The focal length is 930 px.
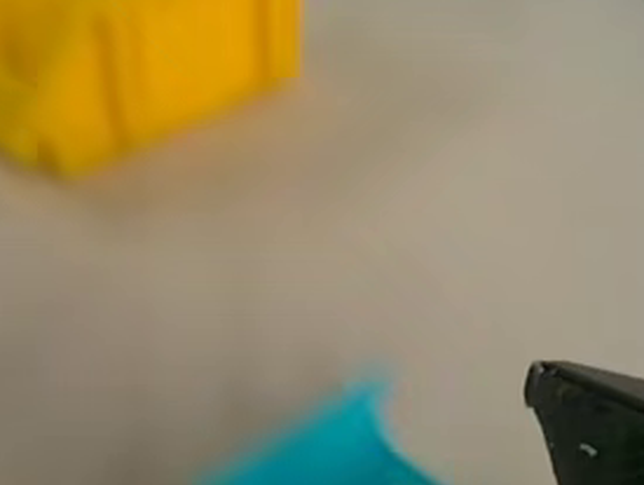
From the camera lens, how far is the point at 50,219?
16.66 inches

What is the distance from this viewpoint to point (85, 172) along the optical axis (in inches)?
17.93

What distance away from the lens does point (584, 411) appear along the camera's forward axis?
95mm

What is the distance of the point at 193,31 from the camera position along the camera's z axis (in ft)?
1.425

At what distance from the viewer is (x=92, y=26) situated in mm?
387

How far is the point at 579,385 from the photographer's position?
0.096 m

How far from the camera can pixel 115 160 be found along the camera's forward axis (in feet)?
1.524
